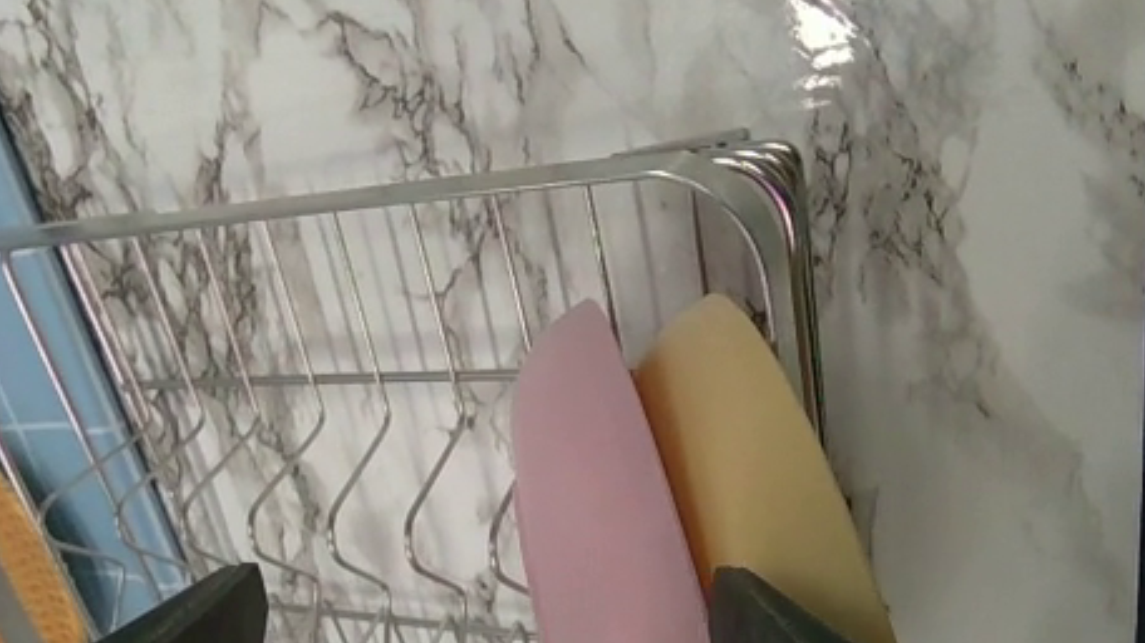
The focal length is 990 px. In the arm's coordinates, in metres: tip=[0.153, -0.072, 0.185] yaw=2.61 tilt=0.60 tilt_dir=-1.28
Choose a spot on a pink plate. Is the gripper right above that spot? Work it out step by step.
Pink plate: at (616, 596)
Where the gripper would land: (570, 497)
Error right in the picture ≈ 0.014 m
Error up in the picture ≈ -0.009 m
Picture right, in the arm's axes = (cos(yaw), sin(yaw)) = (cos(2.61), sin(2.61)) = (-0.862, 0.507)
Picture up, in the arm's axes = (-sin(yaw), cos(yaw)) = (-0.507, -0.862)
Move = error right × picture right + error up × picture up = 0.014 × (-0.862, 0.507) + (-0.009) × (-0.507, -0.862) = (-0.008, 0.015) m
New position = tip + move = (0.153, -0.072) + (-0.008, 0.015) = (0.145, -0.057) m
Length of the move = √((-0.008)² + 0.015²) = 0.017 m
Lined up (within 0.02 m)? 0.017 < 0.02, so yes
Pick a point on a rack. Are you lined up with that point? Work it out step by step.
Rack: at (310, 352)
Where the gripper would land: (570, 497)
Error right in the picture ≈ -0.173 m
Error up in the picture ≈ -0.051 m (measured parallel to the ground, though from here the point appears above the landing spot)
Picture right, in the arm's axes = (cos(yaw), sin(yaw)) = (cos(2.61), sin(2.61)) = (-0.862, 0.507)
Picture up, in the arm's axes = (-sin(yaw), cos(yaw)) = (-0.507, -0.862)
Move = error right × picture right + error up × picture up = -0.173 × (-0.862, 0.507) + (-0.051) × (-0.507, -0.862) = (0.175, -0.044) m
New position = tip + move = (0.153, -0.072) + (0.175, -0.044) = (0.328, -0.116) m
Length of the move = √(0.175² + (-0.044)²) = 0.180 m
Lined up (within 0.02 m)? 0.180 ≥ 0.02, so no
